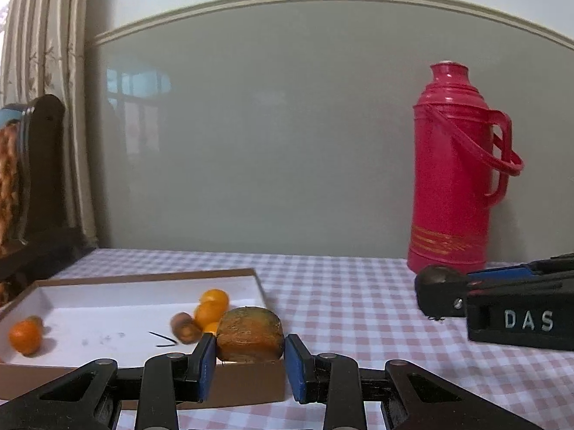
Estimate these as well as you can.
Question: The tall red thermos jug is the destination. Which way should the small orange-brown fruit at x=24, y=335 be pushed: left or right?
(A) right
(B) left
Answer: A

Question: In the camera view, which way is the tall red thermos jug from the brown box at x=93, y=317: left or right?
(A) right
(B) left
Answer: A

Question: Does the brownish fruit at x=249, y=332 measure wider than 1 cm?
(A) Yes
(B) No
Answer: A

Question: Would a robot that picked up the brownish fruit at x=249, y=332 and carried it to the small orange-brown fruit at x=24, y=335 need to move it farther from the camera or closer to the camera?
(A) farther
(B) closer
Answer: A

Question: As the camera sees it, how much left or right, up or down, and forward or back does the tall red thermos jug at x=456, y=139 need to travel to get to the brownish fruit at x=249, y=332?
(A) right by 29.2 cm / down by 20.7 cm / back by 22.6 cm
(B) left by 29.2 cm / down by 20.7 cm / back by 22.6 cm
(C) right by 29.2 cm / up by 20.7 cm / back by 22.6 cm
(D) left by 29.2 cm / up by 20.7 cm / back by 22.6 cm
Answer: B

